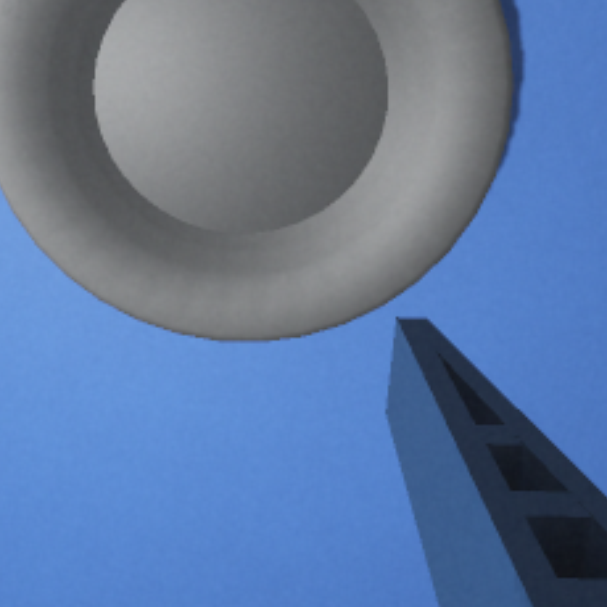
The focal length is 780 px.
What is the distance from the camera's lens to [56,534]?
0.454 metres

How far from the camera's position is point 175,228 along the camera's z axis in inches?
14.23

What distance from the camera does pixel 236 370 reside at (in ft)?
1.330

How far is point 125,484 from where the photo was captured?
0.438 meters

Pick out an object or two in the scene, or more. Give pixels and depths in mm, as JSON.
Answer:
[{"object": "plate", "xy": [244, 80], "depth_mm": 330}]
